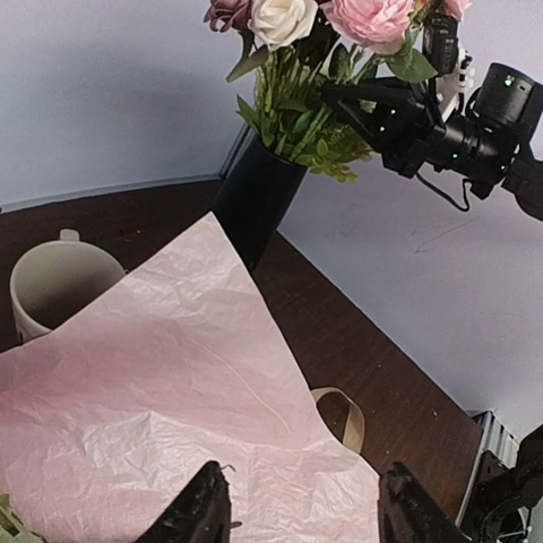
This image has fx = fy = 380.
[request] Would a move to the left bring the gripper in line with the beige ribbon? Format: JSON
[reply] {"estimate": false}
[request] From the fingertips, how far forward (along the gripper axis) is the black vase? Report lengths in inches. No need to be exact. Format: JSON
[reply] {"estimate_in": 14}
[request] The paper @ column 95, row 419 is on the left or the right of the end effector? Format: JSON
[reply] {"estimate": "left"}
[request] Quick one: lateral offset from the jaws to the black vase? Report lengths in inches. No need to be exact. Format: JSON Use signs: + is right.
[reply] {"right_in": -2}
